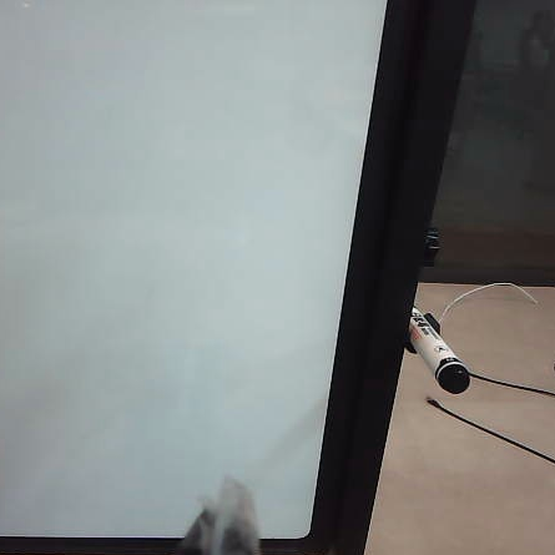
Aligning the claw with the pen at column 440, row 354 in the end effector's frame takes 9.0 cm right and 9.0 cm down.
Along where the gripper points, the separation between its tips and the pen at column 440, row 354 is 16.5 cm.
